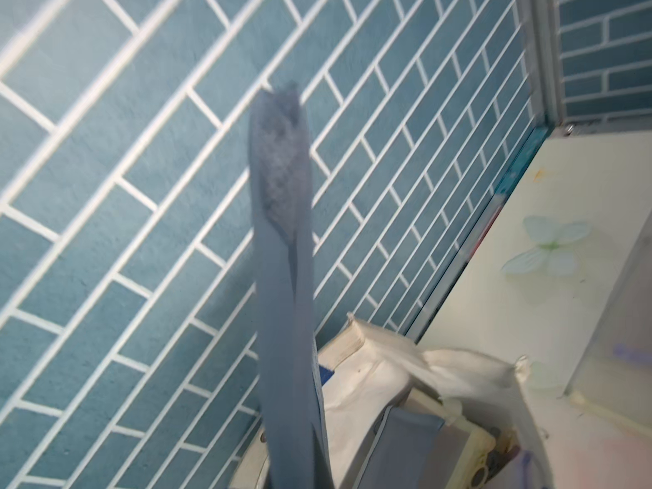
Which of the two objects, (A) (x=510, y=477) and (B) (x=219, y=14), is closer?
(A) (x=510, y=477)

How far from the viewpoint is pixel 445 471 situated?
0.863ft

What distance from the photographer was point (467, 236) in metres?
0.556

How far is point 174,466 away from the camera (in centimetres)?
29.8

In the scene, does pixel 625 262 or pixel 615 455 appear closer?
pixel 615 455

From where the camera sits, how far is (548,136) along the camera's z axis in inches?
23.22

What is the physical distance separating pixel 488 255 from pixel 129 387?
21.21 inches

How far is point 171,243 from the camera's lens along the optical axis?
25.2 centimetres

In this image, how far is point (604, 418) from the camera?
0.321m

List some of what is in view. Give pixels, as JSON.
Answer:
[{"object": "pouch", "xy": [283, 256]}]

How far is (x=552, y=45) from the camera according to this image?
1.726 ft

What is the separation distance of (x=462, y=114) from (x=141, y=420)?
577 mm

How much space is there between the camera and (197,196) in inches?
10.18

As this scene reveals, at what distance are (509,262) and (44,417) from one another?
0.606 m

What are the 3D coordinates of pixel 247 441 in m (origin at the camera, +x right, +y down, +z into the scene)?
(-0.106, 0.249, 0.353)

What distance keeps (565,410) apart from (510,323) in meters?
0.110

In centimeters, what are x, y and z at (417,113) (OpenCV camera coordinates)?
(12.4, -16.7, 41.5)

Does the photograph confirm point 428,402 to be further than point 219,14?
Yes
